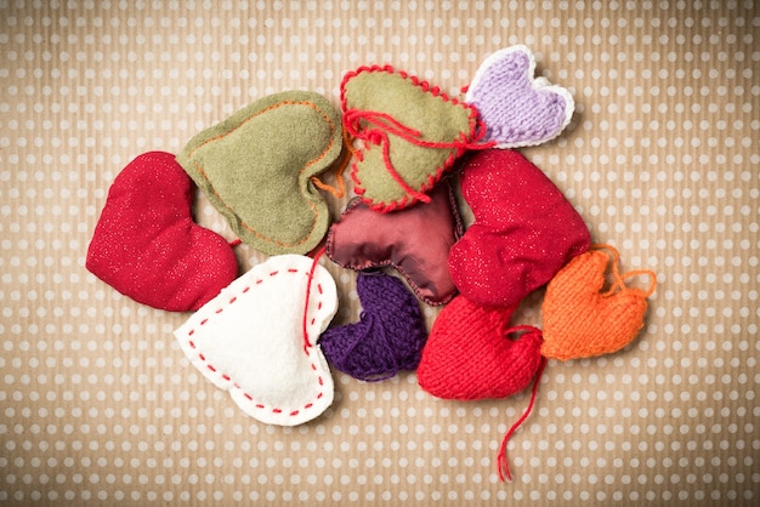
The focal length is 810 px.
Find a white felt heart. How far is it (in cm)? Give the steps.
Location: (267, 340)
Edge pixels: (260, 420), (277, 256)
Apparent size = √((277 - 260)² + (420 - 256)²) = 165 px
Physical size ≈ 9.5 cm
Distance from the camera = focal length · physical size / apparent size = 810 · 9.5 / 165 = 46.6 cm
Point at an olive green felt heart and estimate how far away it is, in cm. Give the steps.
Location: (270, 169)
Edge pixels: (255, 248), (284, 92)
Apparent size = √((284 - 255)² + (248 - 92)²) = 159 px
Physical size ≈ 9.0 cm
Distance from the camera = focal length · physical size / apparent size = 810 · 9.0 / 159 = 45.8 cm
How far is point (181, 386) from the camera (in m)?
0.491
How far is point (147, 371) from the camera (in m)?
0.490
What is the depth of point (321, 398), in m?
0.475
